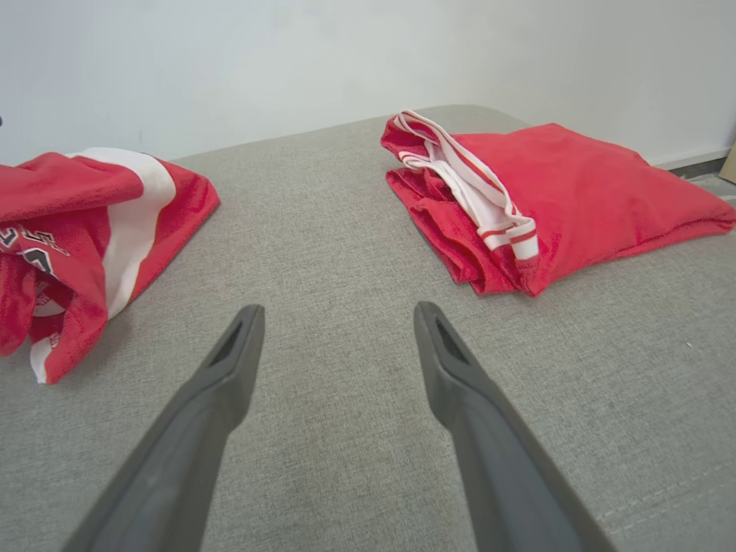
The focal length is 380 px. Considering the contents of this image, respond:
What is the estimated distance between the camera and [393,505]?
150mm

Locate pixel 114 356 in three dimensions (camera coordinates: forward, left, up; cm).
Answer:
(20.0, 14.2, -4.5)

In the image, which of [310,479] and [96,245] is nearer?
[310,479]

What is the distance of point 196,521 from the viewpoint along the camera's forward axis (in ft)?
0.202

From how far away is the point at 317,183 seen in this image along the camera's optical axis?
327 millimetres

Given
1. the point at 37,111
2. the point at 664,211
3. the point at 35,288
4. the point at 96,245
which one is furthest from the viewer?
the point at 37,111

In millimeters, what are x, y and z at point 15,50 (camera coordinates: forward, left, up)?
(476, 464, 300)

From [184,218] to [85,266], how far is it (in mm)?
97

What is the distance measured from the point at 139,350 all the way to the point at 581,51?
812mm

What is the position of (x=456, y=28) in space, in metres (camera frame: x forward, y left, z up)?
(0.611, -0.137, 0.383)

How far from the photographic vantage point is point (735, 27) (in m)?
0.725

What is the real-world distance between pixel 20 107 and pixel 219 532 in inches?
26.03

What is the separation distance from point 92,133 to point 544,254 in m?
0.646

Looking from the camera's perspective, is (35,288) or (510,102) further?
(510,102)

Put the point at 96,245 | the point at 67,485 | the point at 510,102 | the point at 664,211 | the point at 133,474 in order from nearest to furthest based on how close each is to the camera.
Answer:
the point at 133,474 → the point at 67,485 → the point at 96,245 → the point at 664,211 → the point at 510,102

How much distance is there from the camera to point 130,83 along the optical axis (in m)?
0.535

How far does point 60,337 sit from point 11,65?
0.540m

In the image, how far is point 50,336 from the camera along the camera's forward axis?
0.658 ft

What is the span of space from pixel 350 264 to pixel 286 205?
3.66 inches

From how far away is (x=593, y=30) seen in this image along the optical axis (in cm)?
66.3

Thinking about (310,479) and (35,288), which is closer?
(310,479)

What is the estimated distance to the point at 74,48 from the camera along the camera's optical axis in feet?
1.625

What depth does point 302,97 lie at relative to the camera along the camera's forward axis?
60.7cm
